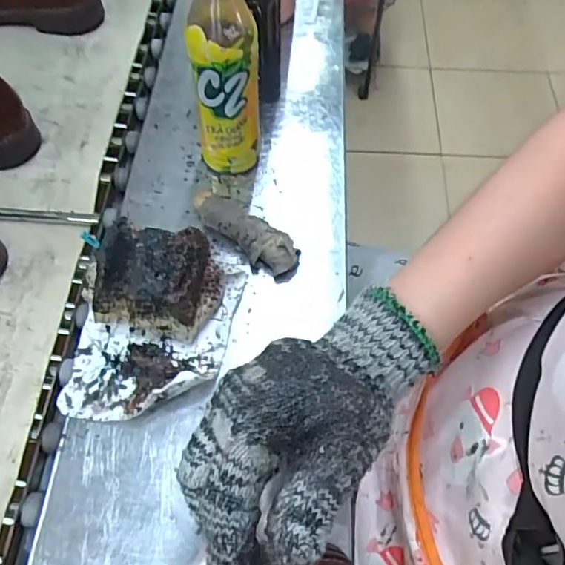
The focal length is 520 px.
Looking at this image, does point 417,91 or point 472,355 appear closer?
point 472,355

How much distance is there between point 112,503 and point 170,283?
17.0 centimetres

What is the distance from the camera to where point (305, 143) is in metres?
0.584

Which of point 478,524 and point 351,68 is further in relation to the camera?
point 351,68

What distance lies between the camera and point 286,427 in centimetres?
23.8

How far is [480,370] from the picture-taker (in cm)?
32.6

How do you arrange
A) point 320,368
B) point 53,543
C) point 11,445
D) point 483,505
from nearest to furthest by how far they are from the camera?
1. point 320,368
2. point 483,505
3. point 53,543
4. point 11,445

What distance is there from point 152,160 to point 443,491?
0.426 meters

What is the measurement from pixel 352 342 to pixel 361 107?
1.479 meters

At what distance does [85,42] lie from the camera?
69.8cm

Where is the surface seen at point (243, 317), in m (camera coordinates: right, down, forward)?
(-0.035, 0.032, 0.468)

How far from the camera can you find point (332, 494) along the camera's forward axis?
8.73 inches

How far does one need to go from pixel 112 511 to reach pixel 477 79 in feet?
5.513

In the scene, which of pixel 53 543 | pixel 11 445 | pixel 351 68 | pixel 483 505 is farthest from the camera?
pixel 351 68

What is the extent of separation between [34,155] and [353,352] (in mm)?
487

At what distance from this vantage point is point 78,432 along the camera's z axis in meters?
0.416

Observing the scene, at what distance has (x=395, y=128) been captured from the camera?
1651 mm

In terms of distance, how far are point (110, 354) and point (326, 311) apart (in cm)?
19.5

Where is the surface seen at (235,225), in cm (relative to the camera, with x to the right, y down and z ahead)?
(-4.4, -5.3, 48.9)

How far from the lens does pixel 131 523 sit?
15.13 inches

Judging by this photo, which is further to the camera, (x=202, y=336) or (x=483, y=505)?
(x=202, y=336)

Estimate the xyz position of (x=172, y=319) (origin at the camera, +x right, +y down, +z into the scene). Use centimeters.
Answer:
(-9.0, 3.1, 42.5)

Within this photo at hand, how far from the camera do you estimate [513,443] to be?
0.283m
